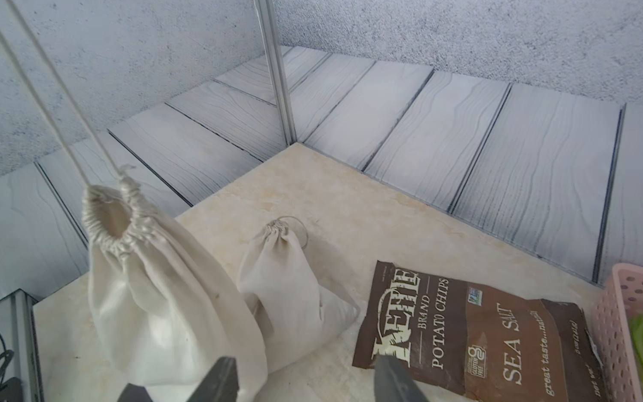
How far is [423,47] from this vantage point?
0.850 meters

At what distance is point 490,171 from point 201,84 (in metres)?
0.785

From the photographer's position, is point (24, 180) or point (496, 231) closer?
point (496, 231)

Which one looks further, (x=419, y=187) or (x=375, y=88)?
(x=375, y=88)

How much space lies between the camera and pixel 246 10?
848mm

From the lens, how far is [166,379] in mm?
236

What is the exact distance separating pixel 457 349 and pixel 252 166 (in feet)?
2.001

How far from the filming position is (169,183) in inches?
27.59

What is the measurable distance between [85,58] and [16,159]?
309 mm

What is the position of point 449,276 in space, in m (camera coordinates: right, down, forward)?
(0.206, 0.113, 0.485)

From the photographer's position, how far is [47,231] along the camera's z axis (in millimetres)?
606

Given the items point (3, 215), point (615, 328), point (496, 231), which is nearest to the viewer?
point (615, 328)

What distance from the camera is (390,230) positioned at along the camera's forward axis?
22.21 inches

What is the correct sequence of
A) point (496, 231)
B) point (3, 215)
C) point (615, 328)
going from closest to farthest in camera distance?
1. point (615, 328)
2. point (496, 231)
3. point (3, 215)

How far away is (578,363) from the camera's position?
0.343 m

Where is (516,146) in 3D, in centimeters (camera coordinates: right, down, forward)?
(38.6, -10.2, 59.8)

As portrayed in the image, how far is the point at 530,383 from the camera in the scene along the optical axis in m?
0.339

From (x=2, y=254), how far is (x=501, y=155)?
106.0cm

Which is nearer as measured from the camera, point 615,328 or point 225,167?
point 615,328

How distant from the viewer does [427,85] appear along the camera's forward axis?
76.9 centimetres

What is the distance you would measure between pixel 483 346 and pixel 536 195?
30.5 cm

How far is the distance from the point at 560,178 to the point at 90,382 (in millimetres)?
847

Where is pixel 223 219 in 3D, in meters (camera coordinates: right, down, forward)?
(-0.223, 0.040, 0.637)
